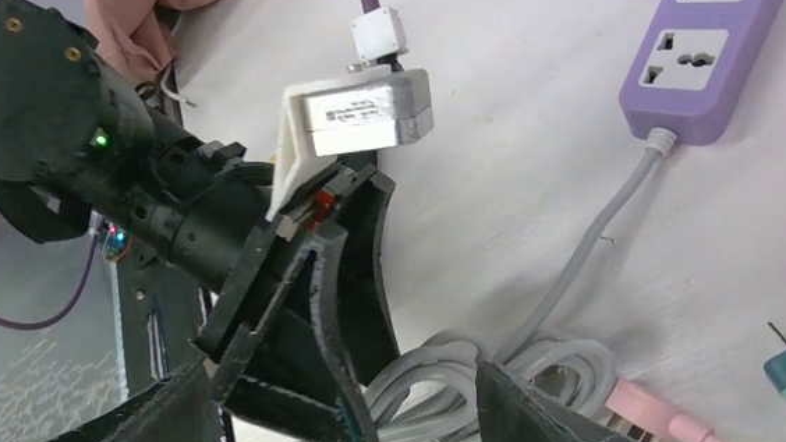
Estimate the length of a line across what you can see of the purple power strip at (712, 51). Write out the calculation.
True size: about 5.5 cm
Endpoints: (651, 24), (751, 69)
Size in the image = sqrt((751 - 651)^2 + (69 - 24)^2) = 110 px
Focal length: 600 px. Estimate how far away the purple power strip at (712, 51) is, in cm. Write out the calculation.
Distance from the camera = focal length * true size / size in the image = 600 * 5.5 / 110 = 30.0 cm
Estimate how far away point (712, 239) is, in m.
0.30
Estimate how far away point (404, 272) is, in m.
0.42
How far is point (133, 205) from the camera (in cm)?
26.1
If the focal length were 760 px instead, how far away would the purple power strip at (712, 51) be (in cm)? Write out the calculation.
Distance from the camera = focal length * true size / size in the image = 760 * 5.5 / 110 = 38.0 cm
